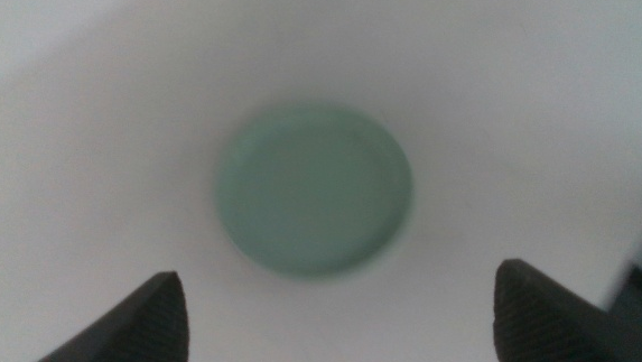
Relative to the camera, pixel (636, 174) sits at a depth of 50.1 centimeters.
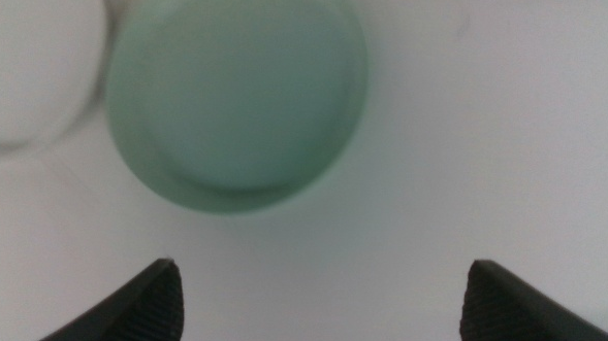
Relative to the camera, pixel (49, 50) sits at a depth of 34.2 centimeters.
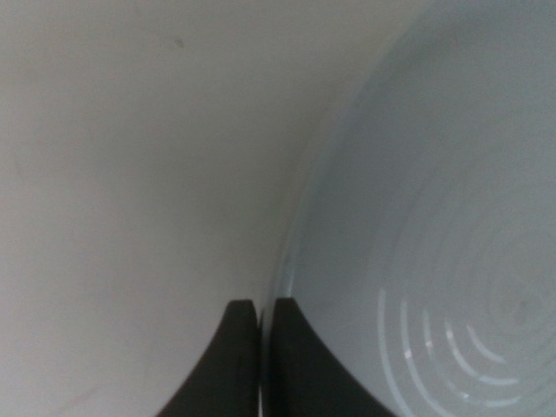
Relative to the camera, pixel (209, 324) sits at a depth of 12.8 centimeters.
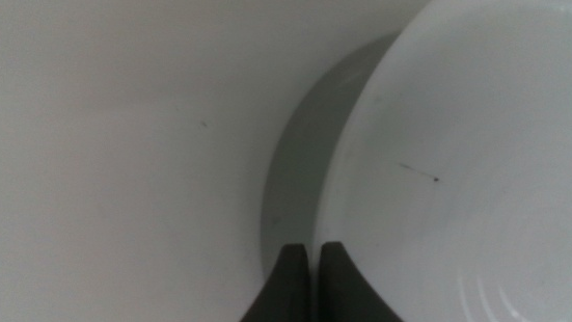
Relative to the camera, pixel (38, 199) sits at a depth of 16.7 centimeters.
